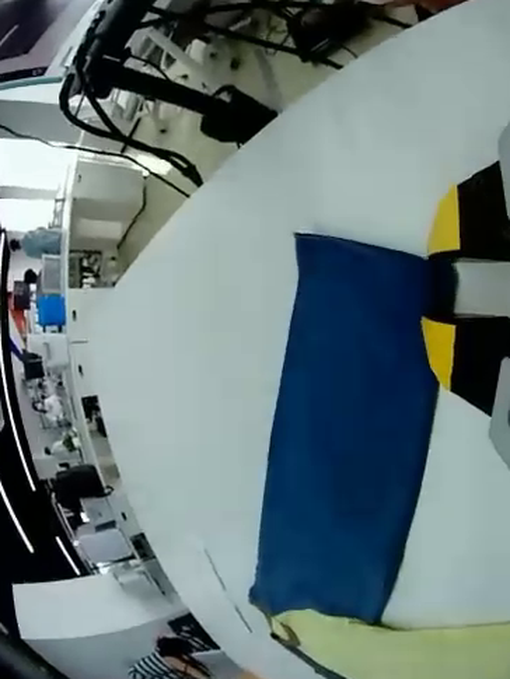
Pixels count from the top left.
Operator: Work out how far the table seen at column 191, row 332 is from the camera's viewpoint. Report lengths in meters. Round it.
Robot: 0.27 m
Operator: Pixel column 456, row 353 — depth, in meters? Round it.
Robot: 0.08 m
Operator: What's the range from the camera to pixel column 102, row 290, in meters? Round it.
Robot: 2.09 m
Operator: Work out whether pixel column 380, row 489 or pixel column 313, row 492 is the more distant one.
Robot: pixel column 313, row 492
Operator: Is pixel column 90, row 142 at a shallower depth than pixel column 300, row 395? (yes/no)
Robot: no
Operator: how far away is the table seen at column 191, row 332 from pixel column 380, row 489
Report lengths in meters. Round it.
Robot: 0.20 m
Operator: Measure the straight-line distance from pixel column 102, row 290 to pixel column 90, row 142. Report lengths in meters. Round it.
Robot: 1.54 m
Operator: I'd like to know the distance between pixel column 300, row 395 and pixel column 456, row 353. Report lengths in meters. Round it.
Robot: 0.10 m
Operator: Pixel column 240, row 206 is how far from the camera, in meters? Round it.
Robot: 0.19 m
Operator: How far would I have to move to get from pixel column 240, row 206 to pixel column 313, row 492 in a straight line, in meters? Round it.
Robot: 0.19 m
